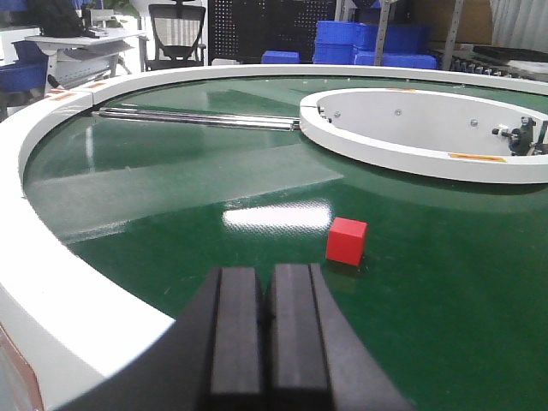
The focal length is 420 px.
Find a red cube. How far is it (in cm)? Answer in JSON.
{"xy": [347, 233], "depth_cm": 43.7}
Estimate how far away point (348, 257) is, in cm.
44.1
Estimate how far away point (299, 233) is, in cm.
49.9
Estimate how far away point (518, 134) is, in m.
0.981
